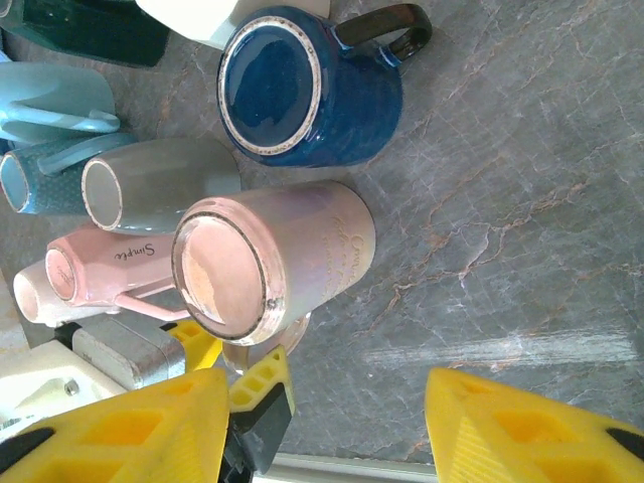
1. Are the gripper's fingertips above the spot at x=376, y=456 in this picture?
Yep.
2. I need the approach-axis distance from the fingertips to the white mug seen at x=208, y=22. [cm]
18.0
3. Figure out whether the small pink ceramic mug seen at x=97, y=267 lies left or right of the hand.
left
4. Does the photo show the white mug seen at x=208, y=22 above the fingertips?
Yep.
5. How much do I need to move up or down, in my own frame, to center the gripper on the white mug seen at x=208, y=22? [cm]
up by 8.5
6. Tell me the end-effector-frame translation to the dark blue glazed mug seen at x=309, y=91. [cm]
left by 0.9 / up by 5.3 / forward by 14.0
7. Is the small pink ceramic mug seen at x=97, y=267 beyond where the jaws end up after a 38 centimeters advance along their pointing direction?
Nope.
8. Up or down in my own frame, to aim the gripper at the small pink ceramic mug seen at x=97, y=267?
down
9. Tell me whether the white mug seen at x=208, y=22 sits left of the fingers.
Yep.
